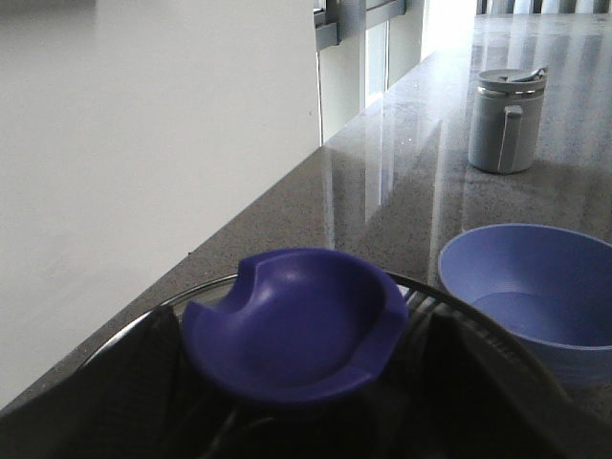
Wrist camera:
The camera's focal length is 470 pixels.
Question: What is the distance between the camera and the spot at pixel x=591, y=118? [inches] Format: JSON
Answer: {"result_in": 32.4}

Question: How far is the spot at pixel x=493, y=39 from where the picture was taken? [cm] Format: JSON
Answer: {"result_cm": 153.3}

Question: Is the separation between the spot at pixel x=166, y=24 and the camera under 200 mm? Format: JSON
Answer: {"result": false}

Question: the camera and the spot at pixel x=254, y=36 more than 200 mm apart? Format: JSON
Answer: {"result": true}

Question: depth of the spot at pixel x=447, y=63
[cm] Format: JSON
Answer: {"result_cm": 125.9}

